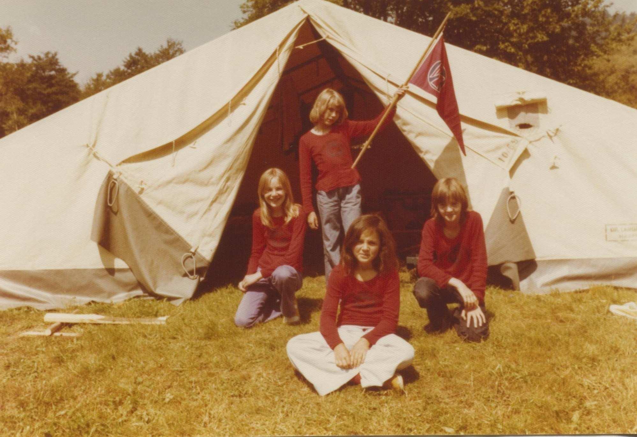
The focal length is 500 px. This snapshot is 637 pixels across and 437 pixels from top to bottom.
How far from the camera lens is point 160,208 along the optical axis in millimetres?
4121

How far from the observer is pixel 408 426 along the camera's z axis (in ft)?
7.65

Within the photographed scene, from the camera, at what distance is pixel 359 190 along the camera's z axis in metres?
4.08

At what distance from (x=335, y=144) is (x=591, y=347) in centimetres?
225

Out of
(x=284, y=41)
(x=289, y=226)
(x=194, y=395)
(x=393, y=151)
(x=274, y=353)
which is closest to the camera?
(x=194, y=395)

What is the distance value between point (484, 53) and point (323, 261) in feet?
55.5

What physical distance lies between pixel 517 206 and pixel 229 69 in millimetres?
2712

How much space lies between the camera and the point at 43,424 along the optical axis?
2.43m

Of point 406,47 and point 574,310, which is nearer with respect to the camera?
point 574,310

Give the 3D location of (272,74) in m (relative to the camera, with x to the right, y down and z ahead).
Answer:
(-0.41, -1.27, 4.42)

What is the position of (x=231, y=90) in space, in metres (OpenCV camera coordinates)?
(-0.75, -1.10, 4.33)

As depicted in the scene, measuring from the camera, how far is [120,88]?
15.0ft

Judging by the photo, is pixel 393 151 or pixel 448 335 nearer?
pixel 448 335

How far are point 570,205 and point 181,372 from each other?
3288 mm

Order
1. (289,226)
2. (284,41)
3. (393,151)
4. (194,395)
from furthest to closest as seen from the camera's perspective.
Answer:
1. (393,151)
2. (284,41)
3. (289,226)
4. (194,395)

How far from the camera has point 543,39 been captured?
17375 mm

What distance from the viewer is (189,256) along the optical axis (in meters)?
4.14

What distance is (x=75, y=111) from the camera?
15.3 ft

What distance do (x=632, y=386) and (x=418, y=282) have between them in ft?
4.22

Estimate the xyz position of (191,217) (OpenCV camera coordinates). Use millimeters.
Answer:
(-1053, -7, 4180)

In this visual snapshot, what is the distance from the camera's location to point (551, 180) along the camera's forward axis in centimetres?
417

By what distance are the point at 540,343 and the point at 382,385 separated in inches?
44.7

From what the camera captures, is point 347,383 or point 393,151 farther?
point 393,151
